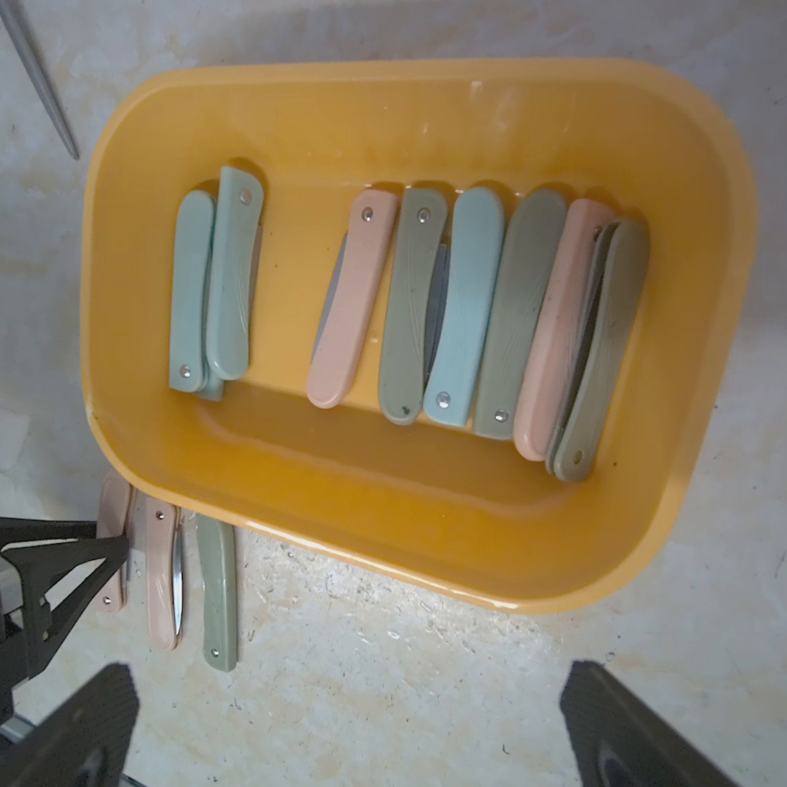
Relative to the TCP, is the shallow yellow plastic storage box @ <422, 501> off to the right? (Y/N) Y
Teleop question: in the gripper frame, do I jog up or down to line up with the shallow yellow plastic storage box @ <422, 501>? down
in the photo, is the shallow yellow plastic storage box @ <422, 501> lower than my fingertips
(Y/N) N
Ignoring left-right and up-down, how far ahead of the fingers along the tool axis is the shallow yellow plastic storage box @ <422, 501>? 115 millimeters
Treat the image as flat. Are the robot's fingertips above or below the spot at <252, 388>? below
